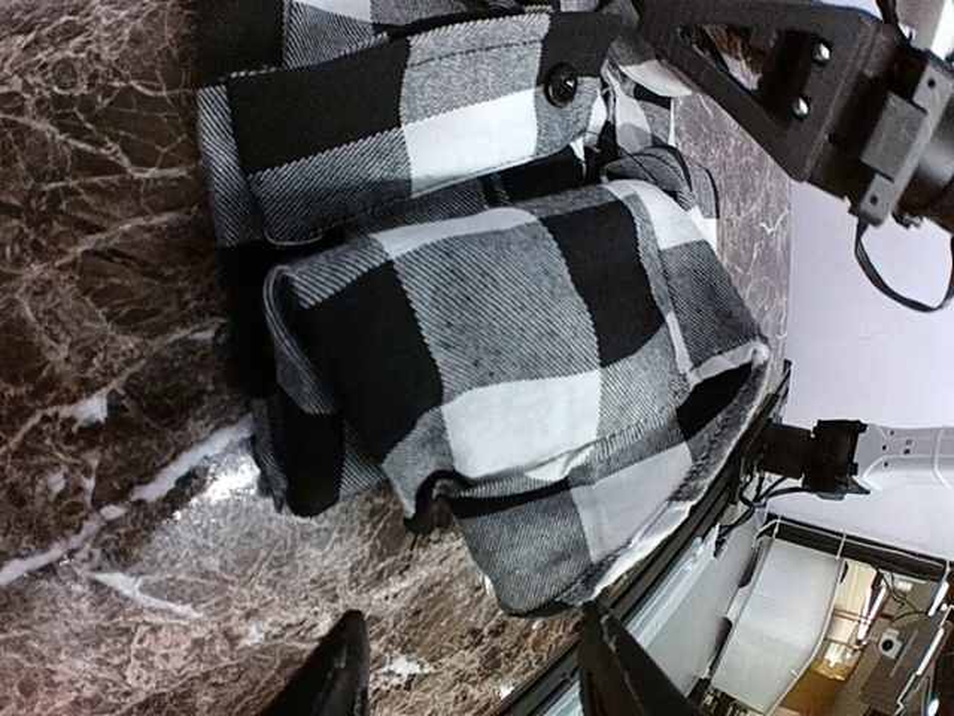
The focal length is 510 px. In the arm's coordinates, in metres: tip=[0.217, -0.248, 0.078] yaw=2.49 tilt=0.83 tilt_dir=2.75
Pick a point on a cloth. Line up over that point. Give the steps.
Cloth: pixel (492, 316)
Spot straight below the gripper: (306, 516)
Gap right in the image: about 0.024 m
Gap up in the image: about 0.058 m
Image right, in the arm's axes = (cos(yaw), sin(yaw)) = (cos(2.49), sin(2.49)) = (-0.795, 0.606)
Image up, in the arm's axes = (-sin(yaw), cos(yaw)) = (-0.606, -0.795)
Move = gap right * image right + gap up * image up = 0.024 * (-0.795, 0.606) + 0.058 * (-0.606, -0.795) = (-0.054, -0.032) m
Target = tip + move = (0.217, -0.248) + (-0.054, -0.032) = (0.163, -0.280) m
Distance to move = sqrt((-0.054)^2 + (-0.032)^2) = 0.063 m
Lined up before the move (within 0.02 m)? 0.063 >= 0.02, so no
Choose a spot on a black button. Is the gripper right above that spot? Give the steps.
Black button: pixel (561, 85)
Spot straight below the gripper: (306, 516)
Gap right in the image: about 0.061 m
Gap up in the image: about 0.118 m
Image right, in the arm's axes = (cos(yaw), sin(yaw)) = (cos(2.49), sin(2.49)) = (-0.795, 0.606)
Image up, in the arm's axes = (-sin(yaw), cos(yaw)) = (-0.606, -0.795)
Move = gap right * image right + gap up * image up = 0.061 * (-0.795, 0.606) + 0.118 * (-0.606, -0.795) = (-0.120, -0.057) m
Target = tip + move = (0.217, -0.248) + (-0.120, -0.057) = (0.097, -0.305) m
Distance to move = sqrt((-0.120)^2 + (-0.057)^2) = 0.133 m
Lined up (within 0.02 m)? 0.133 >= 0.02, so no
